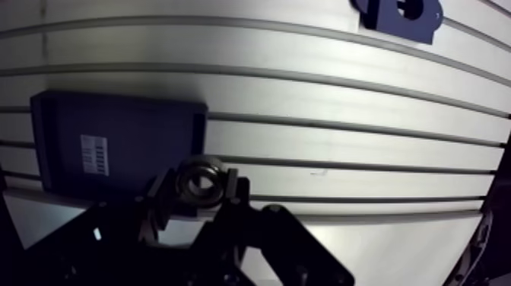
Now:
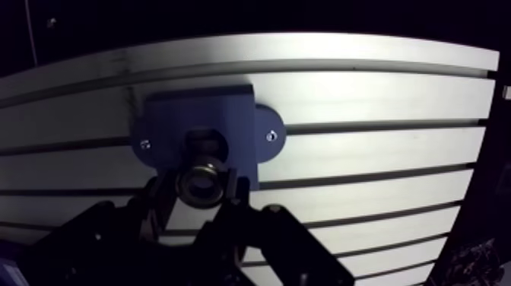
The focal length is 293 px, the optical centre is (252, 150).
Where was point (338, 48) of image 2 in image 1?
out of view
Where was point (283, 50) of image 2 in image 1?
out of view
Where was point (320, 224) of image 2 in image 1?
[442, 102]
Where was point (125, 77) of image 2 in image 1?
out of view
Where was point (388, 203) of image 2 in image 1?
[479, 96]
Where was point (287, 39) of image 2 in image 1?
out of view
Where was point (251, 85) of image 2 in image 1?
out of view
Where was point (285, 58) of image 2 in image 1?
out of view
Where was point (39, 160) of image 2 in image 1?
out of view
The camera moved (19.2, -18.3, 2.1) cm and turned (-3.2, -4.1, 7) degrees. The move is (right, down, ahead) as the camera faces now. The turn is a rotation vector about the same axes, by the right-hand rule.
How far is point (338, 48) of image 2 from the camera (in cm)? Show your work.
Same point in image 1: out of view, so can't triangulate
Depth ≈ 19.4 cm
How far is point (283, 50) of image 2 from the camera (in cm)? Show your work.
Same point in image 1: out of view, so can't triangulate
Depth ≈ 19.4 cm
